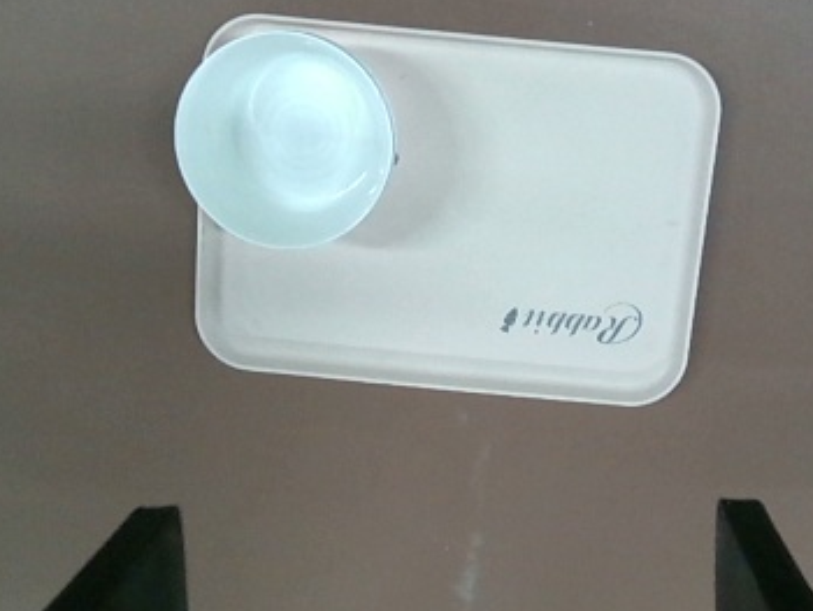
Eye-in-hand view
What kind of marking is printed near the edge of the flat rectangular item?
The word "Rabbit" in dark, fancy script
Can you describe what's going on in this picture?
A pale round bowl sits on one corner of a light rectangular tray, slightly overhanging its edge. The tray rests on a plain brown surface, with lettering that appears upside down from this view. Two dark gripper fingers poke in at the bottom corners.
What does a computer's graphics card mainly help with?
Rendering images and video
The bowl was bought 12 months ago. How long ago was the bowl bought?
The bowl was bought 12 months ago.
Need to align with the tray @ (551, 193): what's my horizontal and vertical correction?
right 0.034m and up 0.020m
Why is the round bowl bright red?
The bowl isn't red; it's a pale bluish white.
